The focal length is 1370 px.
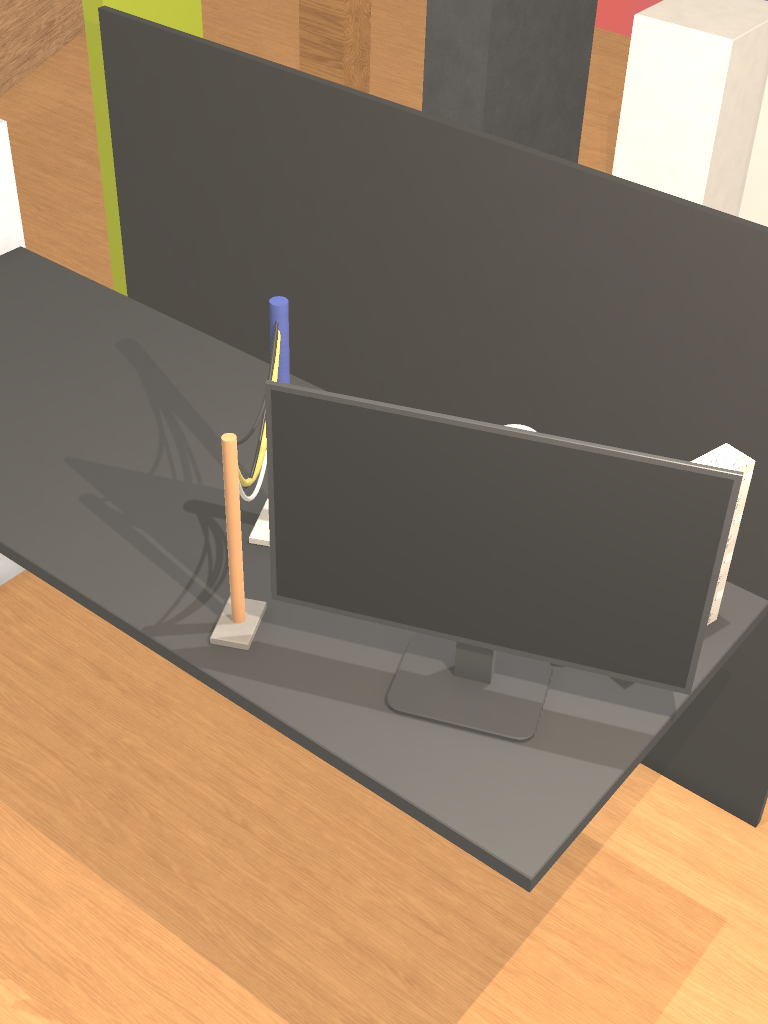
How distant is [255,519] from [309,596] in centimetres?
34.8

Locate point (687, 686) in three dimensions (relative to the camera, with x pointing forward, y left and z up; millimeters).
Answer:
(1871, -416, -239)

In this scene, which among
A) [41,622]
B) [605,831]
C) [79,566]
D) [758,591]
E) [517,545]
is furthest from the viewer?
[41,622]

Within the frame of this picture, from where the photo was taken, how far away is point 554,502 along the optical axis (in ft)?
5.737

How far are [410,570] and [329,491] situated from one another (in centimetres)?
16.1

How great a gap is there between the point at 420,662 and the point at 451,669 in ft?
0.156

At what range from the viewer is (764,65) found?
4.556m

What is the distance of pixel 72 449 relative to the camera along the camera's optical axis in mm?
2433

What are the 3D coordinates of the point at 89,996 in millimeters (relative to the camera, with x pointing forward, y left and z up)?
(2541, 548, -902)

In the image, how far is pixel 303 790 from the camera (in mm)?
2935

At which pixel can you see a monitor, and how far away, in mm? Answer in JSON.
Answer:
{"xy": [492, 551], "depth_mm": 1828}

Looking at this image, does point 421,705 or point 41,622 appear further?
point 41,622

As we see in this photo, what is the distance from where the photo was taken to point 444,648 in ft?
6.726

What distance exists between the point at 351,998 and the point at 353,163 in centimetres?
160.3

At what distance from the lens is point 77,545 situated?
2.228 metres

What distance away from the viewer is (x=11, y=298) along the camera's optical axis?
2.838 meters

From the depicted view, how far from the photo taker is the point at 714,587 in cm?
175.5
